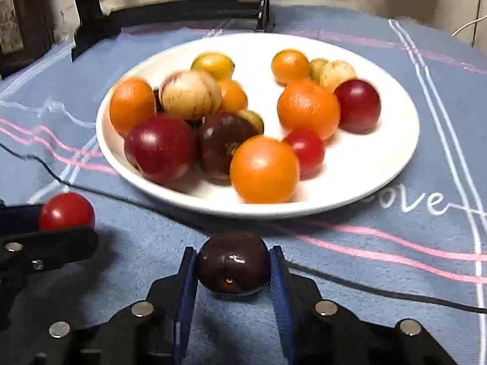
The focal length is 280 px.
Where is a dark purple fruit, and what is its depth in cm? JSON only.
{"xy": [233, 262], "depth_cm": 10.9}
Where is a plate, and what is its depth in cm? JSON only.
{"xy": [391, 141], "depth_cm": 18.4}
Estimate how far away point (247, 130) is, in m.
0.164
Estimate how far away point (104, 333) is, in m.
0.064
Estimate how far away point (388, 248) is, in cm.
13.8
